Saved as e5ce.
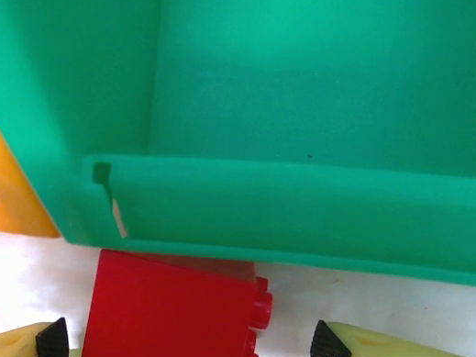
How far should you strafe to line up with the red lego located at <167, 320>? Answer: Left by 0.5 centimeters.
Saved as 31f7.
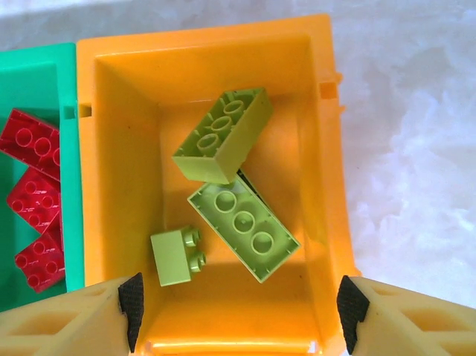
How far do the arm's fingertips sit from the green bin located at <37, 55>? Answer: 14.9 centimeters.
